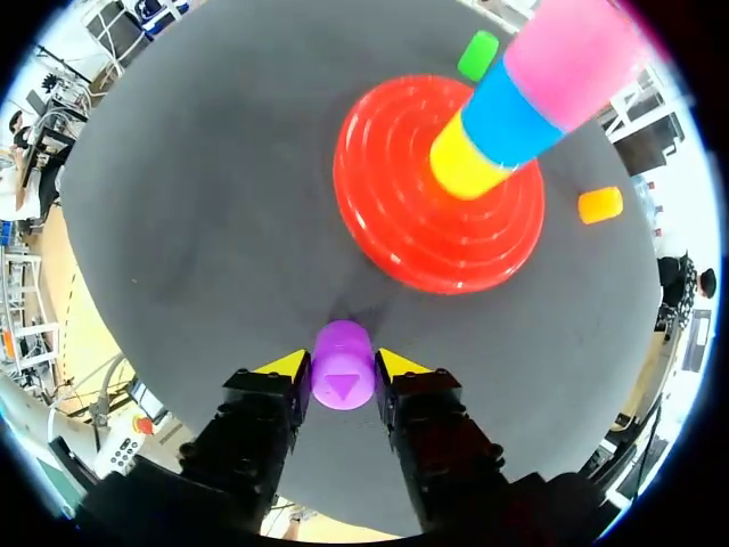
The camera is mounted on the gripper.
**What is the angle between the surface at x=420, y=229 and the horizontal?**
Approximately 1°.

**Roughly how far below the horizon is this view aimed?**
Approximately 86°.

